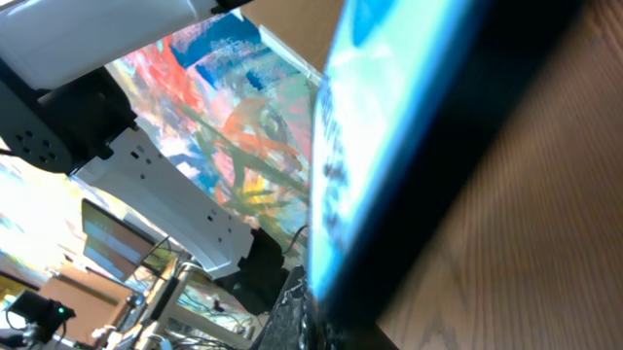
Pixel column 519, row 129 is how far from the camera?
Estimated at 36.7 cm.
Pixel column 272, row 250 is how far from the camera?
Estimated at 42.1 cm.
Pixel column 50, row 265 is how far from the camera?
Estimated at 330.2 cm.
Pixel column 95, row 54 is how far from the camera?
Estimated at 22.7 cm.
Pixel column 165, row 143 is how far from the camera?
Estimated at 125.8 cm.
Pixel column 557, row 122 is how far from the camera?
Estimated at 33.1 cm.
